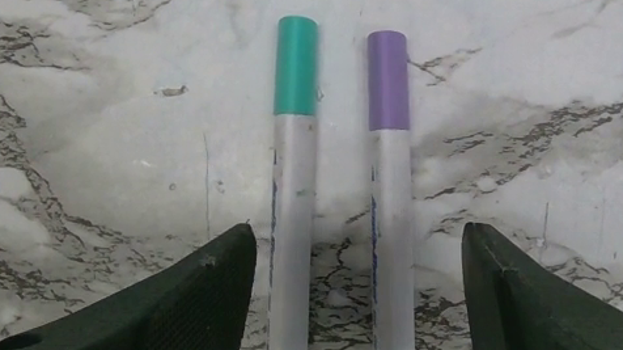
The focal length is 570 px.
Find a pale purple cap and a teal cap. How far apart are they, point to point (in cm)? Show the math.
Pale purple cap: at (390, 118), depth ≈ 17.7 cm
Teal cap: at (297, 30), depth ≈ 17.7 cm
Gap in the image plane ≈ 4.0 cm
Depth gap = 17.7 − 17.7 = 0.0 cm
Straight-line distance = √(gap in the image plane² + depth gap²) = √(4.0² + 0.0²) = 4.0 cm
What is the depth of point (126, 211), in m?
0.183
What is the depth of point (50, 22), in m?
0.183
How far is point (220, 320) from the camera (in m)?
0.116
